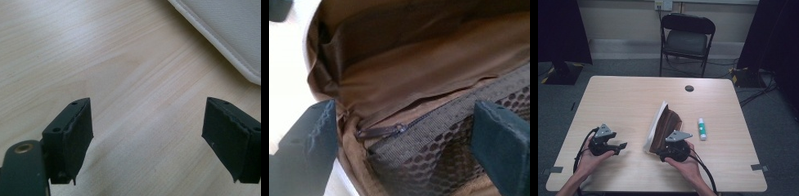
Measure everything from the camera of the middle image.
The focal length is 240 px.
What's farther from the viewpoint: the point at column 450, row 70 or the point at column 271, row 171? The point at column 450, row 70
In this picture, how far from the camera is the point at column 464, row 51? 0.203 m
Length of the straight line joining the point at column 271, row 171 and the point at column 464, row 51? 0.177 m
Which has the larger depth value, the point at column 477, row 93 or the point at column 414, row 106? The point at column 414, row 106
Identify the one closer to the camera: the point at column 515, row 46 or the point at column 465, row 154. The point at column 465, row 154
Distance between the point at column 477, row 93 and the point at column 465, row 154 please 0.031 m
